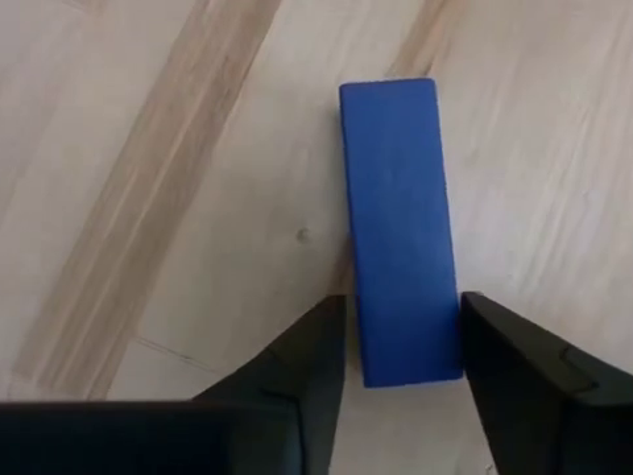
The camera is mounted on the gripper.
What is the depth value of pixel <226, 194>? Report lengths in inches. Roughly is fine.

5in

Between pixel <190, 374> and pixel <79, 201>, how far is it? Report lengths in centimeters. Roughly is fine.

6cm

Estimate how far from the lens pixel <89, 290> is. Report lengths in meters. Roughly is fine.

0.12m

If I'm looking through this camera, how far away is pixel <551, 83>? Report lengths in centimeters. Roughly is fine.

12cm

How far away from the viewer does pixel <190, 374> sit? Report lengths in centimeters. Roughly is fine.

12cm

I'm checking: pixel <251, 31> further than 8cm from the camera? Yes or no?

yes

